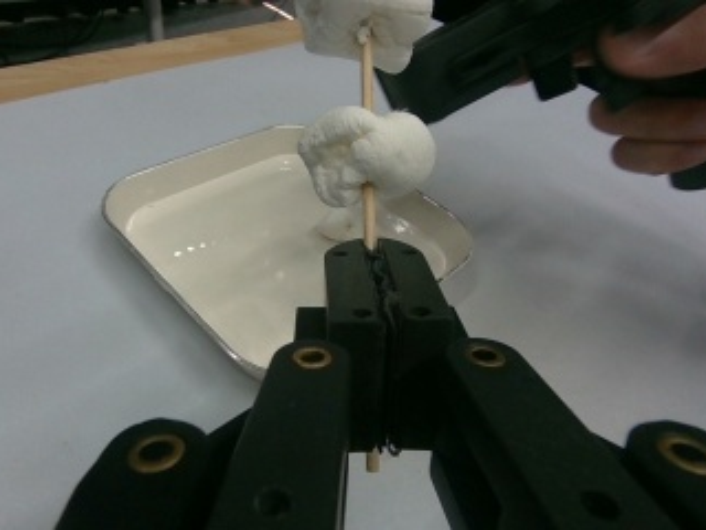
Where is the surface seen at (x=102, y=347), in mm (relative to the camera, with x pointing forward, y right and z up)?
(192, -104, -34)

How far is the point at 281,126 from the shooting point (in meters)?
0.306

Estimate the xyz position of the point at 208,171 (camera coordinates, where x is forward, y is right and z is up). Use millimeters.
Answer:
(277, -85, 55)

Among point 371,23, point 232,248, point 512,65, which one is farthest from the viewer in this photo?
point 232,248

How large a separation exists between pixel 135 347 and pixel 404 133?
15.7 centimetres

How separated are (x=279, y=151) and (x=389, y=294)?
0.244 meters

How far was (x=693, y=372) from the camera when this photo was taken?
24.6 cm

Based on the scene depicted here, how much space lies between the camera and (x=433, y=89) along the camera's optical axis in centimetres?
16.3

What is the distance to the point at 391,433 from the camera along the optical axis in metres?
0.080

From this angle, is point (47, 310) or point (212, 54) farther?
point (212, 54)

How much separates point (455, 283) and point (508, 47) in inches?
5.11

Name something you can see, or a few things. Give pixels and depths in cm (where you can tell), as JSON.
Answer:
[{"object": "wooden skewer", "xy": [369, 221]}, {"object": "white tray", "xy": [188, 175], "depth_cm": 26.9}]

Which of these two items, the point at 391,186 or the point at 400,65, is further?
the point at 400,65

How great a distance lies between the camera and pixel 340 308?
8.0cm

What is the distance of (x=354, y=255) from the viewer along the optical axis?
100mm

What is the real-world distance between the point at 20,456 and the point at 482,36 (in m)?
0.209

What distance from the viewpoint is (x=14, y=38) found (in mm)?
1582

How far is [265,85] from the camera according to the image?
38.5cm
